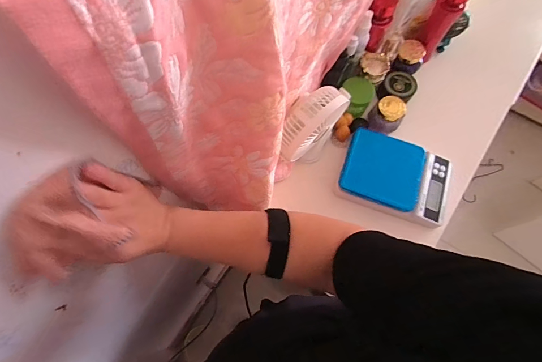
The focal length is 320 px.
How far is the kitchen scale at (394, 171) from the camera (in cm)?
67.0
